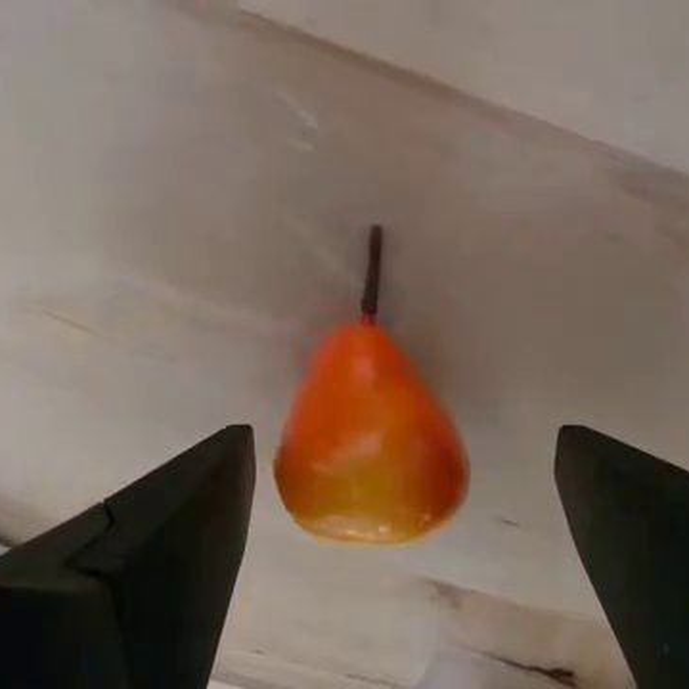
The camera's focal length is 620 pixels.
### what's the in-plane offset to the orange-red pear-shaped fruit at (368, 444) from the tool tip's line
left: 8 millimeters and up: 11 millimeters

